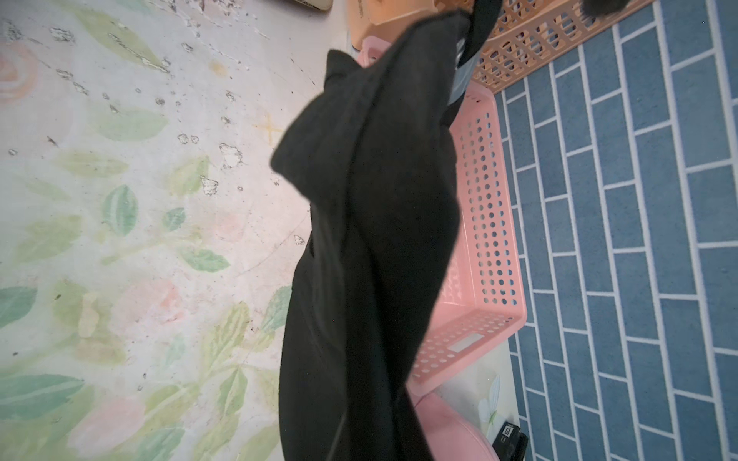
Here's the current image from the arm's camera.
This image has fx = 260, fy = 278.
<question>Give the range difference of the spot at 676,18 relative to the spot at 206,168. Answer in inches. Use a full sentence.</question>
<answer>Depth-wise, the spot at 676,18 exceeds the spot at 206,168 by 3.6 in.</answer>
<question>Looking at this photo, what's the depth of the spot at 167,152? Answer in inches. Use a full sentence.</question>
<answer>The camera is separated from the spot at 167,152 by 8.8 in.</answer>
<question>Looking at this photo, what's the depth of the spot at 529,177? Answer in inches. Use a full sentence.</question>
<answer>The camera depth at the spot at 529,177 is 19.5 in.</answer>
